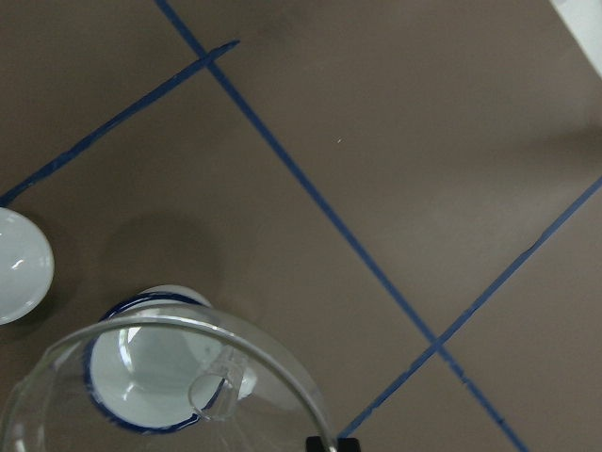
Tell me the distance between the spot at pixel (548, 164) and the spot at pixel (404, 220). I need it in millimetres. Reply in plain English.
A string stretched from the spot at pixel (548, 164) to the spot at pixel (404, 220) would measure 216 mm.
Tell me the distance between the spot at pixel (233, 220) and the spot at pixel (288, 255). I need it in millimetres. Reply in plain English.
A string stretched from the spot at pixel (233, 220) to the spot at pixel (288, 255) would measure 69 mm.
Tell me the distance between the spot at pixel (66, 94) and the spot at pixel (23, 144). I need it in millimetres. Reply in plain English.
A string stretched from the spot at pixel (66, 94) to the spot at pixel (23, 144) would measure 61 mm.
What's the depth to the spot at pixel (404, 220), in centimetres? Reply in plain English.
The depth of the spot at pixel (404, 220) is 50.2 cm.
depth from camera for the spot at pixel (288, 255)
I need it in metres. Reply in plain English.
Along the camera's viewing axis, the spot at pixel (288, 255) is 0.466 m out.
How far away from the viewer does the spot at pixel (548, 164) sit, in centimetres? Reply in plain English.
In this image, the depth of the spot at pixel (548, 164) is roughly 55.6 cm.
